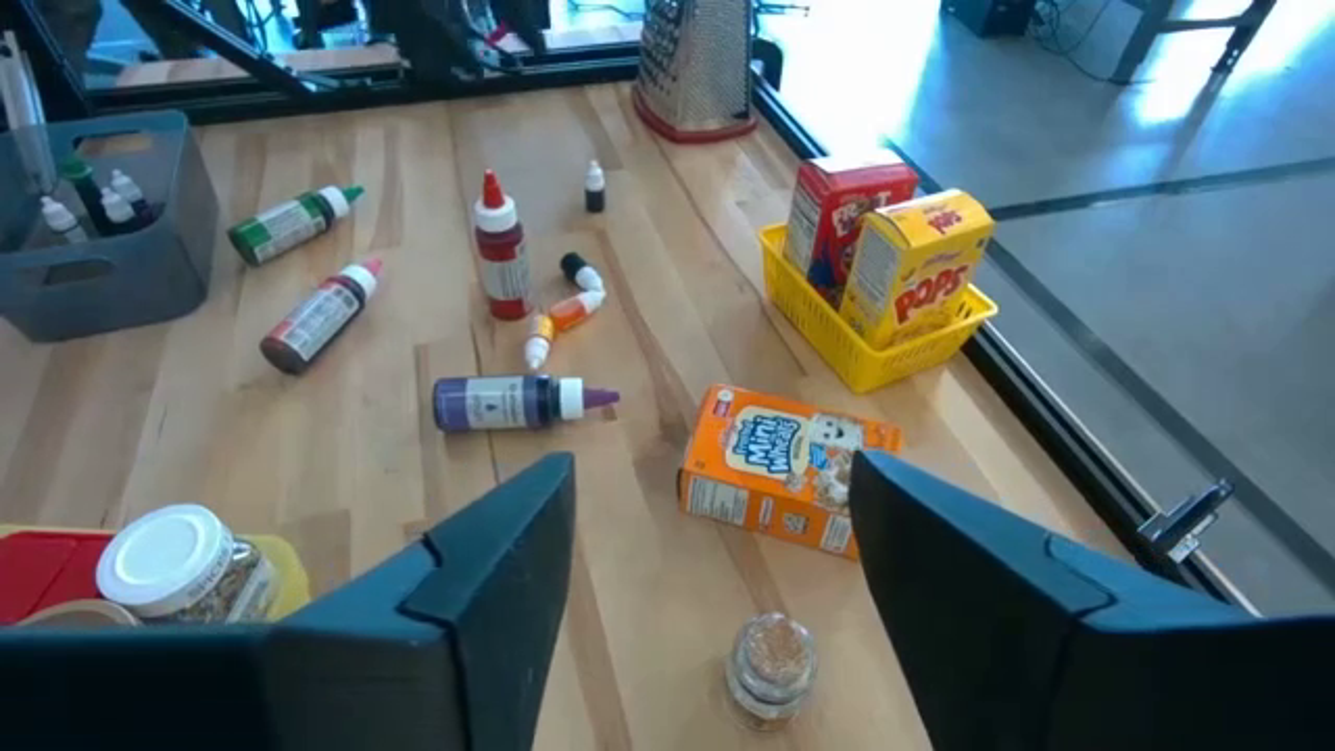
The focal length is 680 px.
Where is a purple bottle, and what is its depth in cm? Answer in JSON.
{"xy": [484, 403], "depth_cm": 43.5}
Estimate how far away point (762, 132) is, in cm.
75.6
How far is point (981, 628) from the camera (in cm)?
7.2
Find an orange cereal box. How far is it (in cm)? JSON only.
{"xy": [762, 480], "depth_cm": 38.5}
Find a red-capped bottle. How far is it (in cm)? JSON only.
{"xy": [497, 228], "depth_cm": 47.3}
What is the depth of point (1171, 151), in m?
2.49
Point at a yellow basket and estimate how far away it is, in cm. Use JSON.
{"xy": [868, 366], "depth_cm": 46.0}
